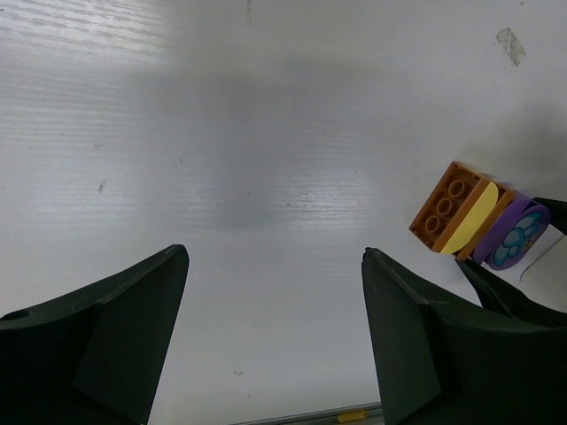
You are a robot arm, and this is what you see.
the surface at (168, 240) distance from viewpoint - 9 inches
nearest to cam (the surface at (368, 286)|the surface at (314, 195)) - the surface at (368, 286)
depth reading for the surface at (154, 269) - 4 inches
nearer the camera, the surface at (506, 57) or the surface at (176, 72) - the surface at (176, 72)
3D dist the surface at (379, 410) to the surface at (176, 72) - 17 inches
the surface at (368, 286) to the surface at (168, 240) straight line - 6 inches
